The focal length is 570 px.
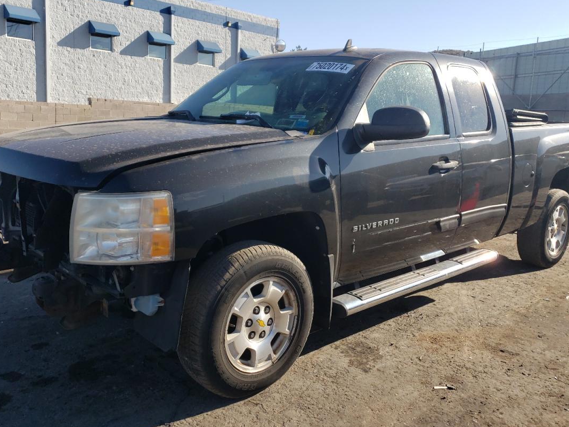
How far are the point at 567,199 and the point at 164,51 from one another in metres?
20.8

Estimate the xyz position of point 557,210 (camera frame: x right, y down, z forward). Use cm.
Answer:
(284, -3, 588)

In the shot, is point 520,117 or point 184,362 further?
point 520,117

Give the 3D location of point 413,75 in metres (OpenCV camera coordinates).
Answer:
(0.97, -1.03, 4.26)

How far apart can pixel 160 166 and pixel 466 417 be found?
6.96ft

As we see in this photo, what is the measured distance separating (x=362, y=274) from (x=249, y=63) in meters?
2.04

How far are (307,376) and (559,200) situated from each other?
146 inches

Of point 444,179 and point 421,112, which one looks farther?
point 444,179

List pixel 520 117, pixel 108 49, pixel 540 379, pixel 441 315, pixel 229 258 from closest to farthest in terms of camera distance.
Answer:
pixel 229 258 < pixel 540 379 < pixel 441 315 < pixel 520 117 < pixel 108 49

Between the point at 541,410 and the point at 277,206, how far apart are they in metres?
1.89

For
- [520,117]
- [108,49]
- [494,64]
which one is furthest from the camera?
[494,64]

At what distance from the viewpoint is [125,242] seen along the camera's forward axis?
2.72 m

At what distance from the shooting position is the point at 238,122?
150 inches

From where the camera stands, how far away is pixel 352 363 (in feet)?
12.2

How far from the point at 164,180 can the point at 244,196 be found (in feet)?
1.46

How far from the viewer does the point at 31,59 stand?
1983 cm

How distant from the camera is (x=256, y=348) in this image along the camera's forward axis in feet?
10.5

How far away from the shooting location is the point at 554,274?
5.89m

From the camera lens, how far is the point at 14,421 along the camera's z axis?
296 centimetres

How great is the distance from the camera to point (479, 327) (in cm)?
440

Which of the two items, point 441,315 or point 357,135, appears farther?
point 441,315

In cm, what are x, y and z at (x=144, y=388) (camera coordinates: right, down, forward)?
(-82, 102, 333)

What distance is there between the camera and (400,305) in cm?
485
